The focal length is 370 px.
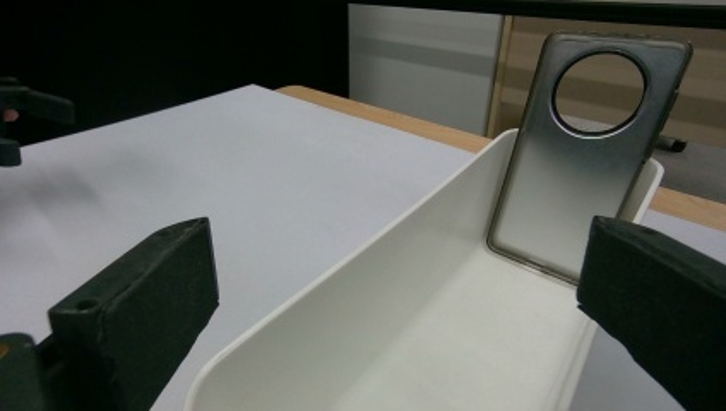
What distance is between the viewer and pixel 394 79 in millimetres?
1709

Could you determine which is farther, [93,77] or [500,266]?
[93,77]

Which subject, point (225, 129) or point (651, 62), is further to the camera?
point (225, 129)

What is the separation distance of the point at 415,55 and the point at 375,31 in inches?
8.83

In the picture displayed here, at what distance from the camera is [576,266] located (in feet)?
0.887

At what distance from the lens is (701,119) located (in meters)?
1.100

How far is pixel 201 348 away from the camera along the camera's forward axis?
0.772 feet

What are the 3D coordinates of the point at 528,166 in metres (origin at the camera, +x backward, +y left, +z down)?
(-0.275, -0.123, -0.028)

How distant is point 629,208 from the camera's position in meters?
0.238

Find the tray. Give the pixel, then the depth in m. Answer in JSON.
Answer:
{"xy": [411, 283], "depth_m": 0.224}

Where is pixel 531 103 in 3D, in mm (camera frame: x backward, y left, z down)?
(-262, -120, -72)

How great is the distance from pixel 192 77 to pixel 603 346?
4.235 ft

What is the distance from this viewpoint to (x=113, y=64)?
3.303 ft

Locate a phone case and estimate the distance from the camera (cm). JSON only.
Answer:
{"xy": [581, 161], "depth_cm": 25.3}

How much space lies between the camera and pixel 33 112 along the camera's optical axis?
37.6 centimetres

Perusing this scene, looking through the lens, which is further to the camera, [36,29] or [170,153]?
[36,29]

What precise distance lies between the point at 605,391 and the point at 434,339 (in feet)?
0.314

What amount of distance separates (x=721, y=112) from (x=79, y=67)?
69.57 inches

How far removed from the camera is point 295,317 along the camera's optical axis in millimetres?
147
